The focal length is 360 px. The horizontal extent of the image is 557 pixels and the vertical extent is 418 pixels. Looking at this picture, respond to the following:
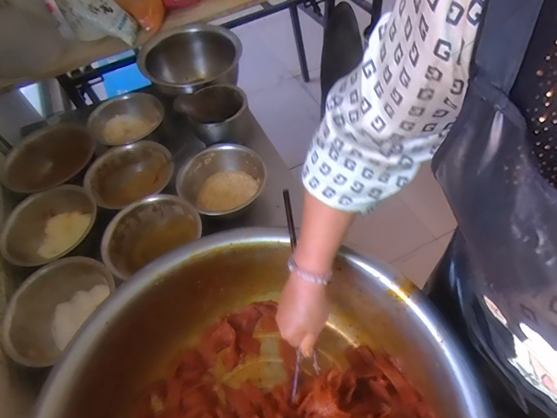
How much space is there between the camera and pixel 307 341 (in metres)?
0.51

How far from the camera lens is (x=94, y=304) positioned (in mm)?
738

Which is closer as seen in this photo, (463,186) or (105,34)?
(463,186)

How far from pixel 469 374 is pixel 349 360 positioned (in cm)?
21.0

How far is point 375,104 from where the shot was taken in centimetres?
33.7

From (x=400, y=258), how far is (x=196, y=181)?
3.150 feet

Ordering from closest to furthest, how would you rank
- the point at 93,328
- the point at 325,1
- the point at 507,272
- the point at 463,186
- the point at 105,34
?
the point at 507,272
the point at 463,186
the point at 93,328
the point at 105,34
the point at 325,1

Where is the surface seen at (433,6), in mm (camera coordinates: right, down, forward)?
(98, -128, 225)

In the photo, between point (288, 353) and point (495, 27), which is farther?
point (288, 353)

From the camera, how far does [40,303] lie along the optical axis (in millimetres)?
711

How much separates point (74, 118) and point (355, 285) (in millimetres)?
966

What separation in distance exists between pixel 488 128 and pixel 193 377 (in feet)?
1.97

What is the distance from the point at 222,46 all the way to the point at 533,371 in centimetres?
111.6

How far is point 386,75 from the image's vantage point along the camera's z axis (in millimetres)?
308

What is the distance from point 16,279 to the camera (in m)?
0.73

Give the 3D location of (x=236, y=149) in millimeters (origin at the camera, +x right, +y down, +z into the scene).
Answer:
(-96, -137, 832)

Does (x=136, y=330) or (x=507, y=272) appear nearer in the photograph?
(x=507, y=272)

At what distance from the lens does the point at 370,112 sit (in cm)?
34.3

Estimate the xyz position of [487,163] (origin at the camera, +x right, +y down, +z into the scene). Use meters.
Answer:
(0.132, -0.029, 0.224)

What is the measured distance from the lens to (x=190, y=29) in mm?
1059

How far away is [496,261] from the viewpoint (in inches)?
8.98

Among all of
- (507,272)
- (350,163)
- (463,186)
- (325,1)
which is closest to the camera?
(507,272)

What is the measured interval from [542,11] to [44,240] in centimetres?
93.9
